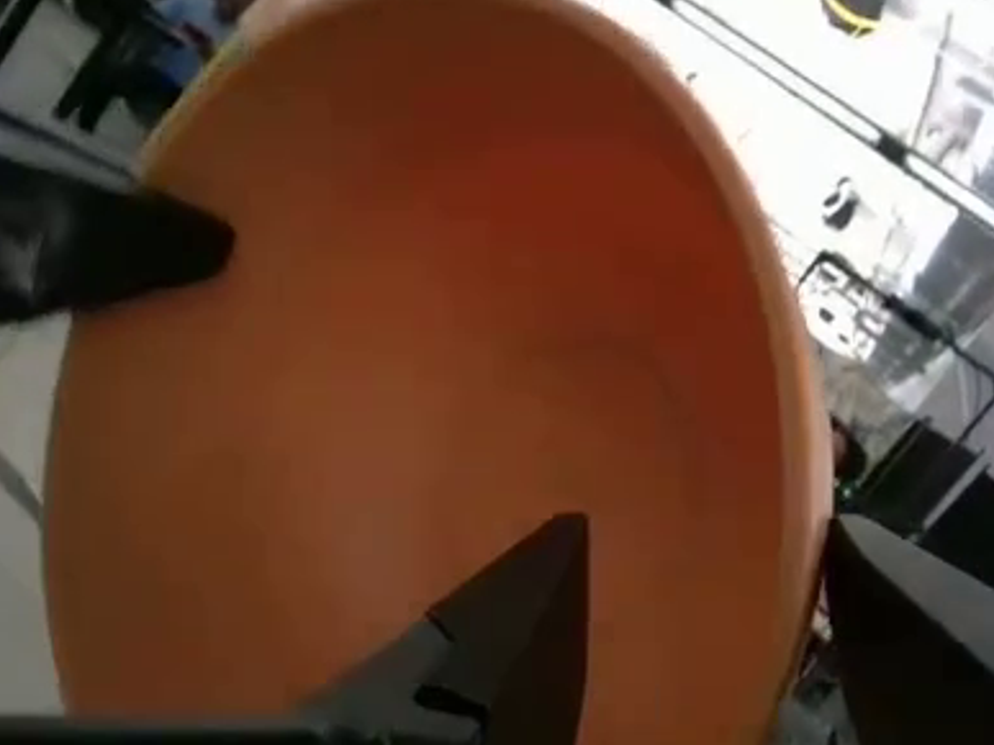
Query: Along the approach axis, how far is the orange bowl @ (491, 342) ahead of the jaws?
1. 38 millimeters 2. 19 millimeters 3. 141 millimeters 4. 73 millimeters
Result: 4
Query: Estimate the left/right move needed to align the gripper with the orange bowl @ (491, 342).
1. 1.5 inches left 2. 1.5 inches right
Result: 1
